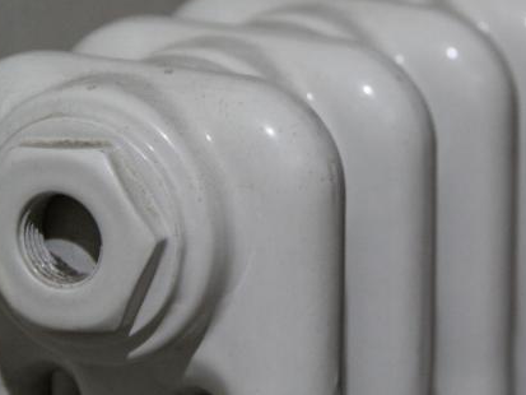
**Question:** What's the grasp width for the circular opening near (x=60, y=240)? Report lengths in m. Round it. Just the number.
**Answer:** 0.02

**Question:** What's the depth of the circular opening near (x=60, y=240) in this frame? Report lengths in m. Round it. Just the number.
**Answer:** 0.51

